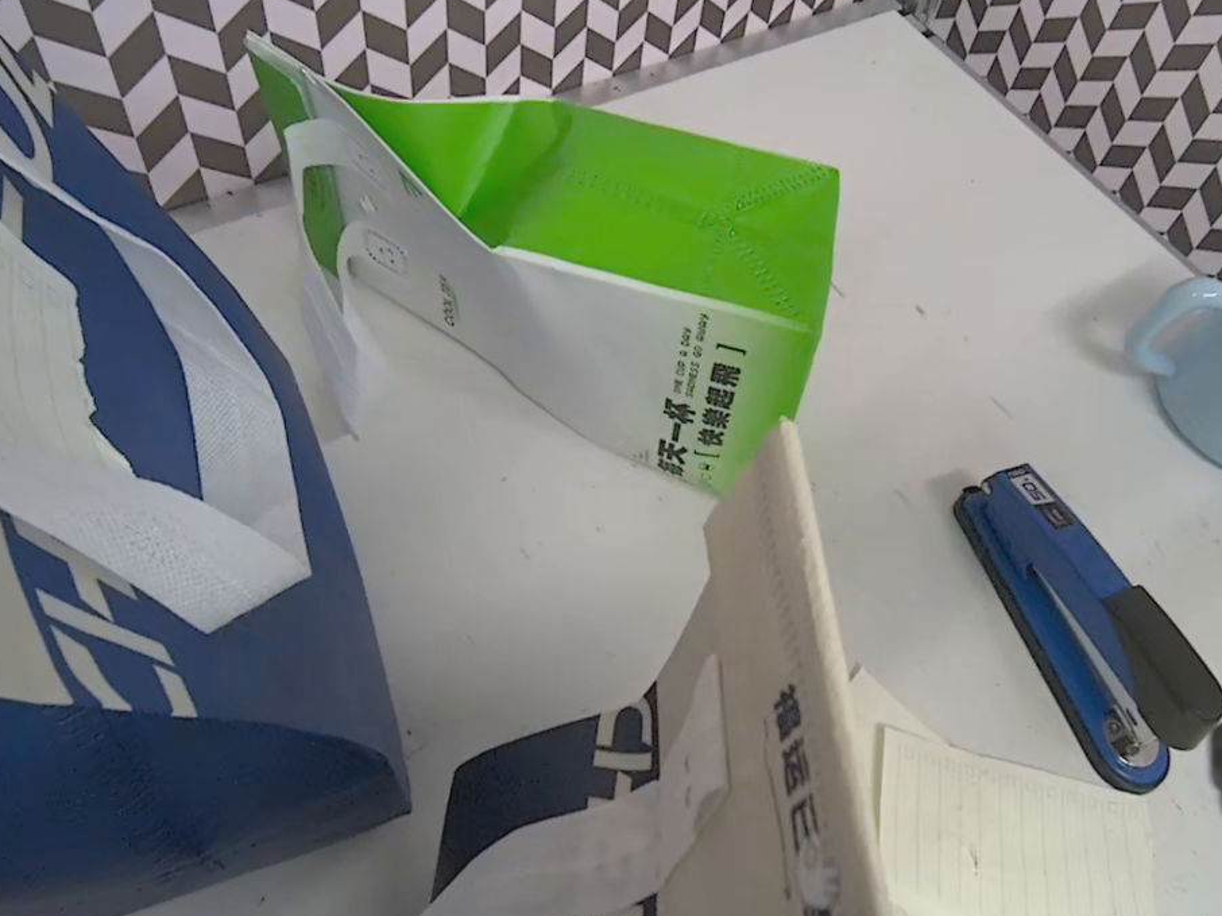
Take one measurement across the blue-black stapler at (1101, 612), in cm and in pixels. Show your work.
Real span ≈ 5.6 cm
Edge pixels: (1032, 654), (1141, 589)
Span in pixels = √((1141 - 1032)² + (654 - 589)²) = 127 px
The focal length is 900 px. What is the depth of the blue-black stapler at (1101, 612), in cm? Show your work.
Distance from the camera = focal length · real span / span in pixels = 900 · 5.6 / 127 = 39.7 cm
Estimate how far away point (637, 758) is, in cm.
20.2
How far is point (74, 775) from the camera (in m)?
0.218
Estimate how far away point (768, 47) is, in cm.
70.1
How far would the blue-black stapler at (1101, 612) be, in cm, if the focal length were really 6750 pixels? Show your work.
Distance from the camera = focal length · real span / span in pixels = 6750 · 5.6 / 127 = 297.6 cm
